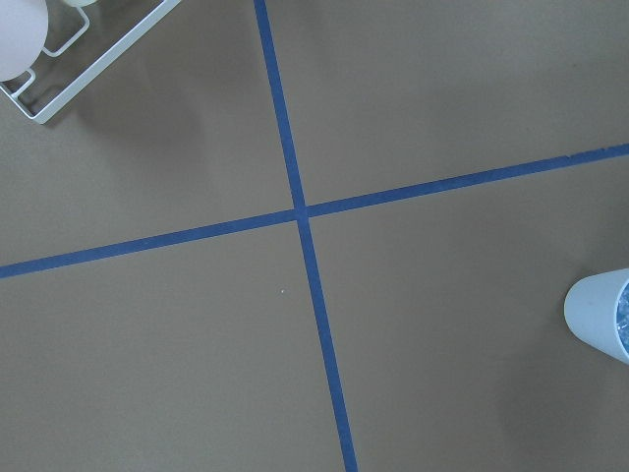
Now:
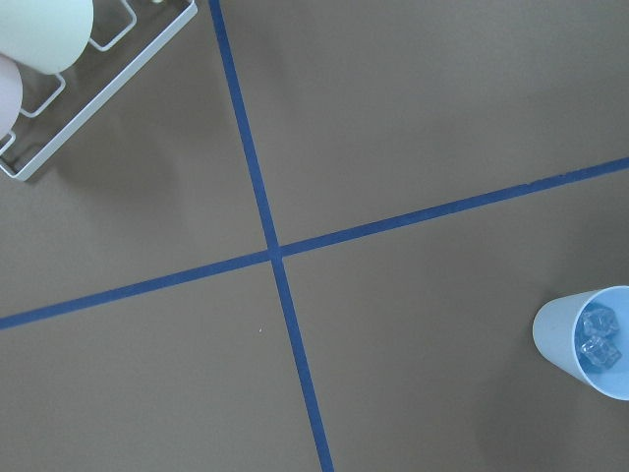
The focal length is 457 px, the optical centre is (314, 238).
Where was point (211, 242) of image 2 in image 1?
[236, 198]
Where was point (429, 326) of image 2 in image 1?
[457, 297]
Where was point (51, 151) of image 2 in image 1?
[72, 94]
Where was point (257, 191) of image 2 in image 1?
[286, 147]
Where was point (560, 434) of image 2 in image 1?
[584, 413]
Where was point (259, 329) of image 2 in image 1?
[281, 291]
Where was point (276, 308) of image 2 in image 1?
[300, 270]
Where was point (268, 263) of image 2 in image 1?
[294, 222]
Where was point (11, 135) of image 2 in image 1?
[30, 74]
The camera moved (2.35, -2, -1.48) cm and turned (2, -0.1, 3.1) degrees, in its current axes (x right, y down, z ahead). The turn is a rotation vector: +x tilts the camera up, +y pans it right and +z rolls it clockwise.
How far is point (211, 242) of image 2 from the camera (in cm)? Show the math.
In image 1: (236, 198)
Lens distortion: small
Without the rotation = (236, 198) rotated by (-2, 0.1, -3.1) degrees = (235, 218)
Disparity in x = 235 − 211 = 24 px
Pixels from centre = 235 − 314 = -79 px
Depth = (focal length × move right − pixels from centre × move ahead) ÷ disparity = (457 × 2.35 − (-79) × (-1.48)) ÷ 24 = (1073.95 − 116.92) ÷ 24 = 957.03 ÷ 24 = 39.9 cm
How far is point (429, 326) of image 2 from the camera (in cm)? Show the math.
In image 1: (457, 297)
Lens distortion: small
Without the rotation = (457, 297) rotated by (-2, 0.1, -3.1) degrees = (462, 305)
Disparity in x = 462 − 429 = 33 px
Pixels from centre = 462 − 314 = 148 px
Depth = (focal length × move right − pixels from centre × move ahead) ÷ disparity = (457 × 2.35 − 148 × (-1.48)) ÷ 33 = (1073.95 − (-219.04)) ÷ 33 = 1292.99 ÷ 33 = 39.2 cm
